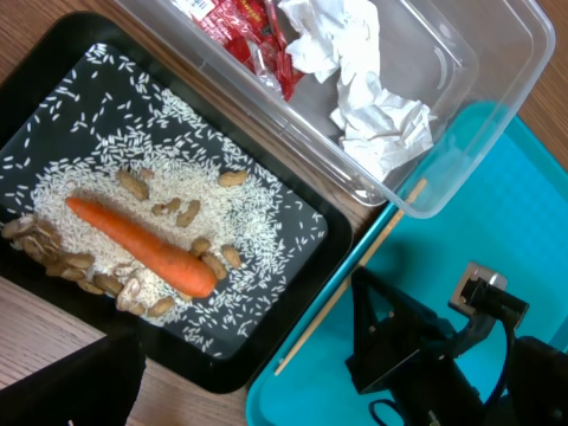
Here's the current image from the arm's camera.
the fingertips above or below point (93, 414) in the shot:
above
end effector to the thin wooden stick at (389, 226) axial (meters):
0.266
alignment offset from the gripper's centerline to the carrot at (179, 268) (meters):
left: 0.118, then down: 0.102
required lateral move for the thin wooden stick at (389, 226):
right
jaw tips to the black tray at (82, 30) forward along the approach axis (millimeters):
241
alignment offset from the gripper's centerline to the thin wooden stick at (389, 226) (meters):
right: 0.062, then down: 0.106
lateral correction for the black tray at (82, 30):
left
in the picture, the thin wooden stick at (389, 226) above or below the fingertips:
above
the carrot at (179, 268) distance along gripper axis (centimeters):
18.5
